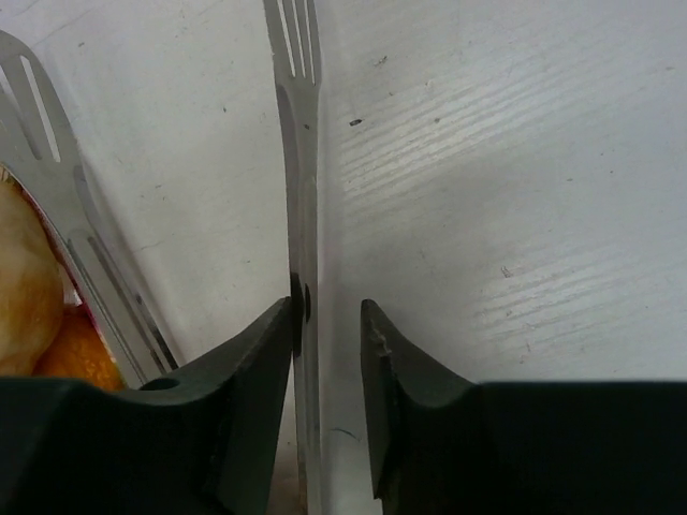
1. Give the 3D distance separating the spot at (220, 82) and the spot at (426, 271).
About 105 millimetres
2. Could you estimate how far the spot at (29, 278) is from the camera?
About 145 millimetres
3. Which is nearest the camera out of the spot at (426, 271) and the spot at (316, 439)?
The spot at (426, 271)
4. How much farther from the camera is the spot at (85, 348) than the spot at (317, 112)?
About 25 millimetres
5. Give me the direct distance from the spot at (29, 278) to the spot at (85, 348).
About 43 millimetres
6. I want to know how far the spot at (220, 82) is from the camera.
About 158 millimetres
